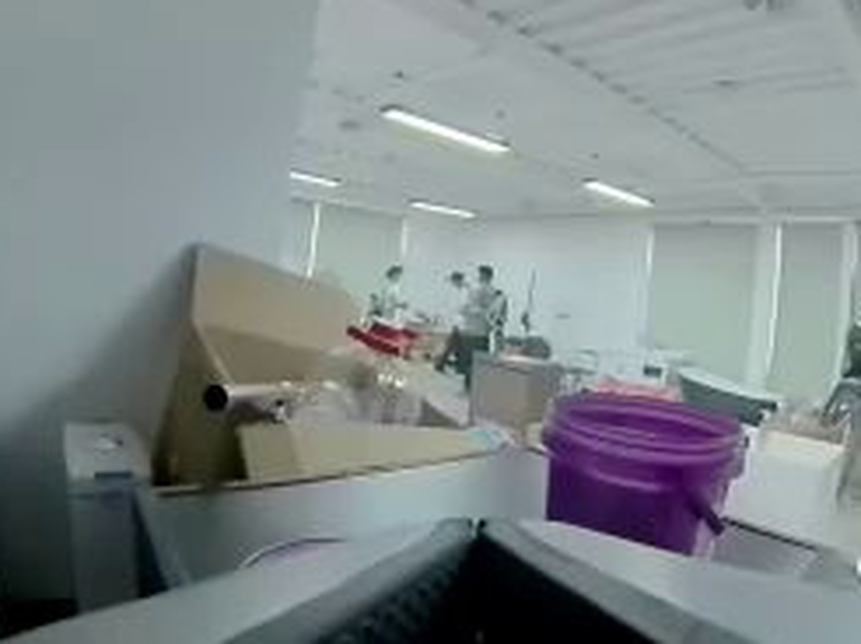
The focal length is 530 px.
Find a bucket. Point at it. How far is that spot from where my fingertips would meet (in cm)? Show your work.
Where the fingertips would meet: at (512, 508), depth ≈ 11.0 cm
Bucket: at (638, 460), depth ≈ 34.2 cm
Forward = object depth − fingertip depth = 34.2 − 11.0 = 23.2 cm
Right of the fingertips ≈ 10.3 cm
Down from the fingertips ≈ 8.0 cm
Total distance = √(forward² + right² + down²) = √(23.2² + 10.3² + 8.0²) = 26.6 cm
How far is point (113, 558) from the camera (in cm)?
58.4
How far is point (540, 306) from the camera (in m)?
6.019
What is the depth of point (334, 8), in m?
2.675
